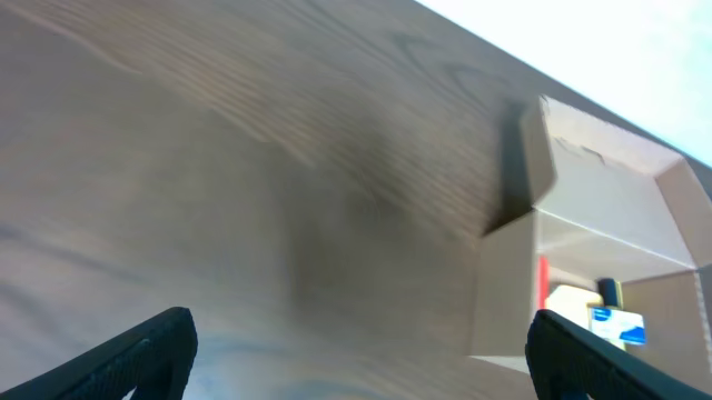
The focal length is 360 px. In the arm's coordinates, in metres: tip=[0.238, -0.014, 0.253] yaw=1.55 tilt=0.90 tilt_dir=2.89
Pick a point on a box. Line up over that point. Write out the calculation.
Box: pixel (616, 222)
Where the gripper would land: (277, 348)
Offset right in the image ≈ 0.321 m
Offset up in the image ≈ 0.121 m
Image right, in the arm's axes = (cos(yaw), sin(yaw)) = (cos(1.55), sin(1.55)) = (0.021, 1.000)
Image up, in the arm's axes = (-sin(yaw), cos(yaw)) = (-1.000, 0.021)
Move = offset right × image right + offset up × image up = 0.321 × (0.021, 1.000) + 0.121 × (-1.000, 0.021) = (-0.114, 0.324) m
Goal = tip + move = (0.238, -0.014) + (-0.114, 0.324) = (0.124, 0.310) m
Length of the move = √((-0.114)² + 0.324²) = 0.343 m
Lined up already (within 0.02 m)? 0.343 ≥ 0.02, so no
